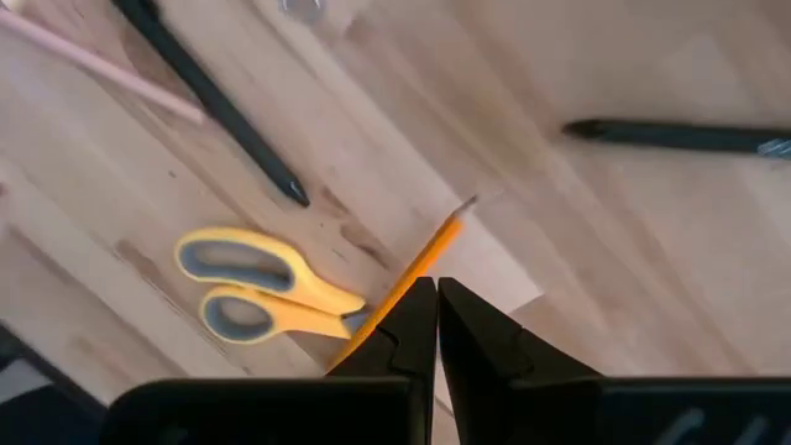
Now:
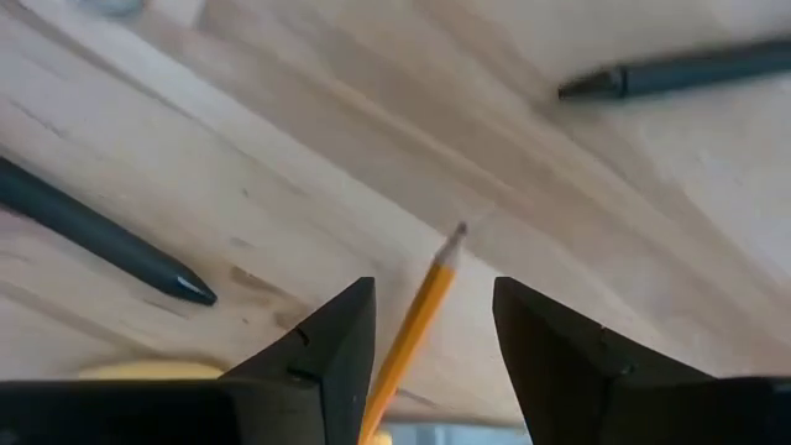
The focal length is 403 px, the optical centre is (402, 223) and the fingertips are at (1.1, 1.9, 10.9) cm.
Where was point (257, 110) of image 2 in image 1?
[368, 93]
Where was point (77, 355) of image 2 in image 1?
[215, 216]
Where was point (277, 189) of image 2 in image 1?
[366, 145]
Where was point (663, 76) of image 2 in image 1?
[637, 133]
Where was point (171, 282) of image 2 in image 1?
[286, 184]
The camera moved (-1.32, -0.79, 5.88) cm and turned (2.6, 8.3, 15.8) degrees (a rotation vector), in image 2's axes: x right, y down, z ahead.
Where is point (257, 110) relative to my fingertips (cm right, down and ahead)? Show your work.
Same point in image 1: (368, 93)
Lens distortion: small
Without the rotation = (368, 93) rotated by (-2.6, -8.3, -15.8) degrees = (277, 132)
Shift in y = 132 - 110 = 22 px
Pixels from centre = 132 - 223 = -91 px
Depth = (focal length * move down - pixels from centre * move ahead) / shift = (403 * (-0.79) - (-91) * 5.88) / 22 = (-318.37 - (-535.08)) / 22 = 216.71 / 22 = 9.9 cm
Right of the camera = (x - centre x) * depth / focal length = (257 - 402) * 9.9 / 403 = -3.6 cm
Down from the camera = (y - centre y) * depth / focal length = (110 - 223) * 9.9 / 403 = -2.8 cm
From the fingertips = (right, down, depth) - fingertips = (-3.6, -2.8, 9.9) - (1.1, 1.9, 10.9) = (-4.7, -4.7, -1.0) cm
Between the fingers? no
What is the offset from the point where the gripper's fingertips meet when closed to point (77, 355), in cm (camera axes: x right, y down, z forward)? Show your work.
Same point in image 1: (215, 216)
Lens distortion: small
Without the rotation = (215, 216) rotated by (-2.6, -8.3, -15.8) degrees = (147, 298)
Shift in x = 147 - 77 = 70 px
Pixels from centre = 147 - 402 = -255 px
Depth = (focal length * move right - pixels from centre * move ahead) / shift = (403 * (-1.32) - (-255) * 5.88) / 70 = (-531.96 - (-1499.4)) / 70 = 967.44 / 70 = 13.8 cm
Right of the camera ≈ -11.3 cm
Down from the camera ≈ 4.6 cm
From the fingertips = (right, down, depth) - fingertips = (-11.3, 4.6, 13.8) - (1.1, 1.9, 10.9) = (-12.4, 2.7, 2.9) cm
Between the fingers? no
